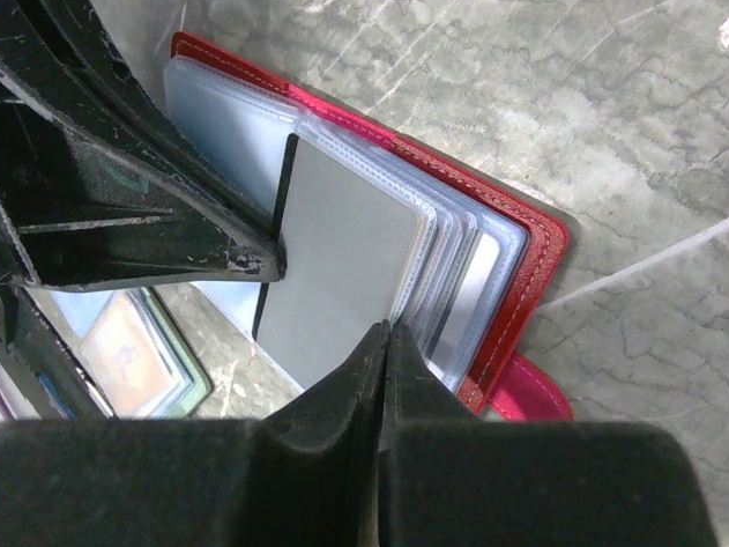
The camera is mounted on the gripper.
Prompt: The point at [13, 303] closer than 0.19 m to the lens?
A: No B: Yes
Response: A

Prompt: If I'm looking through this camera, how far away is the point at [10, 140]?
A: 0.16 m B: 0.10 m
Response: A

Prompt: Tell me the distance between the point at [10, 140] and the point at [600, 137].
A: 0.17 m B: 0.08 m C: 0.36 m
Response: A

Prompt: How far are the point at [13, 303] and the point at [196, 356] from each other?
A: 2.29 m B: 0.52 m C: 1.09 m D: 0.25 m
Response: D

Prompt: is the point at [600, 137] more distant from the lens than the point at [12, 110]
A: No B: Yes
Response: A

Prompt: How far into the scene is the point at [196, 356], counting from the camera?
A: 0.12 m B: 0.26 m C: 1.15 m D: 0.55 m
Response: B

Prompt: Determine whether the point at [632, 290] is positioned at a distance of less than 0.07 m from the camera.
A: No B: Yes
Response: A

